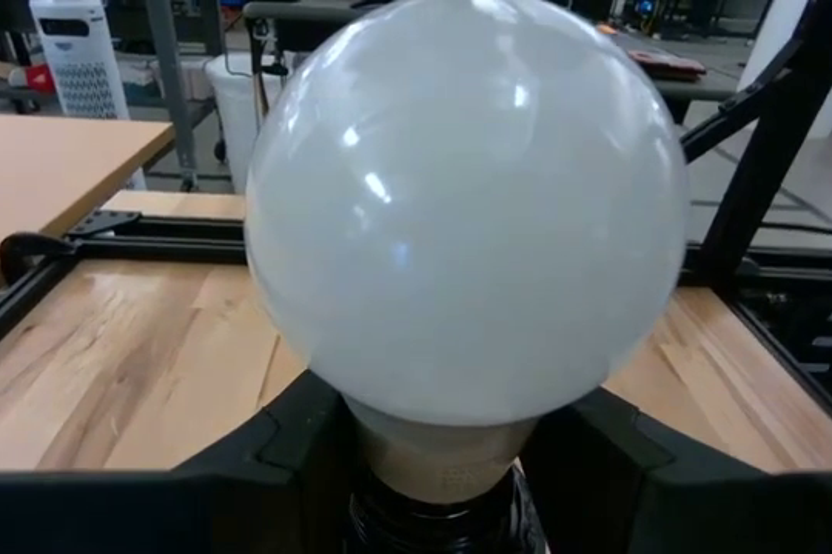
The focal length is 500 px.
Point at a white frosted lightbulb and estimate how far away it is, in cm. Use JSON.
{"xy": [466, 217], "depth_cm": 5.2}
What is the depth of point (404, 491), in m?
0.083
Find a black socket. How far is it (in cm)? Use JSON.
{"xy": [435, 525], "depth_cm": 8.8}
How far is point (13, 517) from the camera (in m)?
0.036
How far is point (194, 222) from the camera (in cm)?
59.3
